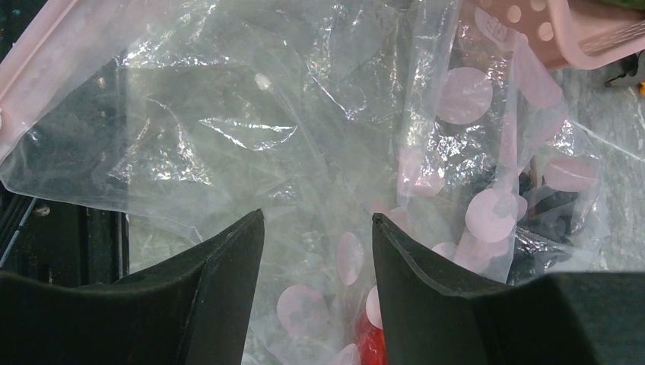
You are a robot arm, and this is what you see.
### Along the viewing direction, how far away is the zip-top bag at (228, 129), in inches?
about 7.5 in

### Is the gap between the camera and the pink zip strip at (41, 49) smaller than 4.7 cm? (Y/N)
N

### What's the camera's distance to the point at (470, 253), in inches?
about 6.2 in

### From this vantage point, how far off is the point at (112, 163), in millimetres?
about 175 mm

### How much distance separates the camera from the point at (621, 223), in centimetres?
about 27.7 cm

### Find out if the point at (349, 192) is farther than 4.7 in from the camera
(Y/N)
Y

